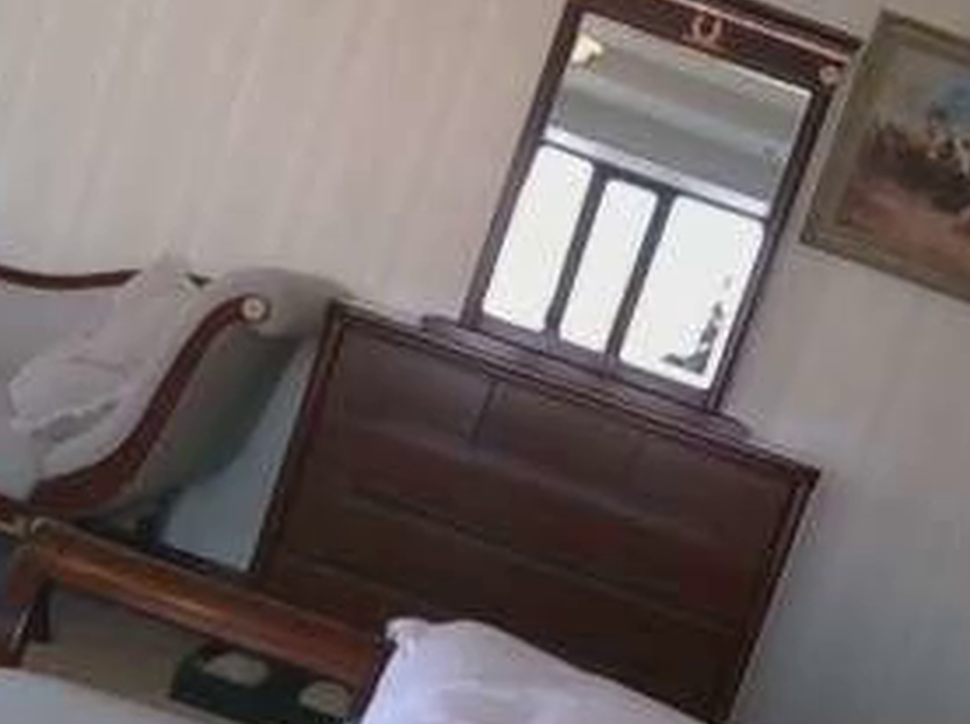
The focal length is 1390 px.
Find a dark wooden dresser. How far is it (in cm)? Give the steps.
Location: (463, 477)
Edges: (293, 439), (768, 598)
Size in pixels = √((768 - 293)² + (598 - 439)²) = 501 px
Real size ≈ 113.6 cm
Depth = focal length · real size / size in pixels = 1390 · 113.6 / 501 = 315.2 cm
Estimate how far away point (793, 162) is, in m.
3.471
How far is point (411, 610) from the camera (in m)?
3.166
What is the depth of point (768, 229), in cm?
349.1
